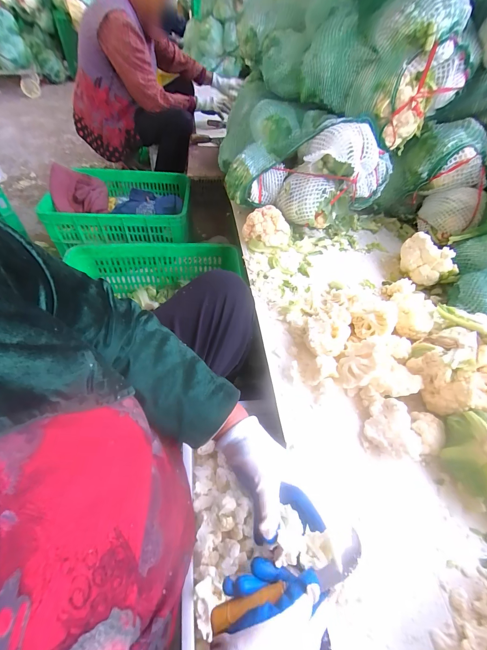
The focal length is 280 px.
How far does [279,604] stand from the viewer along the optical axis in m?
0.275

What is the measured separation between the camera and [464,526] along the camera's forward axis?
1.401ft

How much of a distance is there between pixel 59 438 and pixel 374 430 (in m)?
0.463

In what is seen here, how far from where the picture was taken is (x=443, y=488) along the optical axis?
454 millimetres

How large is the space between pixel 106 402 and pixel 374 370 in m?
0.425

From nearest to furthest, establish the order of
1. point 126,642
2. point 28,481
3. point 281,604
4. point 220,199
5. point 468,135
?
1. point 28,481
2. point 126,642
3. point 281,604
4. point 468,135
5. point 220,199

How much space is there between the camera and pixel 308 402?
0.523 metres

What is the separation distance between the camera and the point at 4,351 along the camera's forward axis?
0.580ft

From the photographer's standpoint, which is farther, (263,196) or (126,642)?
(263,196)

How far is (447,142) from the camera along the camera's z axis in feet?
2.393

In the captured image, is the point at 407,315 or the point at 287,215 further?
the point at 287,215

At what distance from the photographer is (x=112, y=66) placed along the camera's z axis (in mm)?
1205

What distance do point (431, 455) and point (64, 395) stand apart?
1.784 feet

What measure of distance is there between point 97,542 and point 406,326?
23.26 inches

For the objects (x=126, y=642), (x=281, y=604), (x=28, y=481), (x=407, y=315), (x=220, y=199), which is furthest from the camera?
(x=220, y=199)

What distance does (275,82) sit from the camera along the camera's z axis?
2.683 feet

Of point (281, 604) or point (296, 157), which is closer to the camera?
point (281, 604)

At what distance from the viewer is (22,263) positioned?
0.226m

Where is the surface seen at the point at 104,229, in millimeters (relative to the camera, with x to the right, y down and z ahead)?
(-517, -354, 1029)

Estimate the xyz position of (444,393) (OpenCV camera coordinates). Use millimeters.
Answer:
(341, 115, 480)

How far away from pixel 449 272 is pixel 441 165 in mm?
304

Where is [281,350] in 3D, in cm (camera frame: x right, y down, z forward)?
(7.7, 5.3, 58.1)

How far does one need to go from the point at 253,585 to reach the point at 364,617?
0.175m
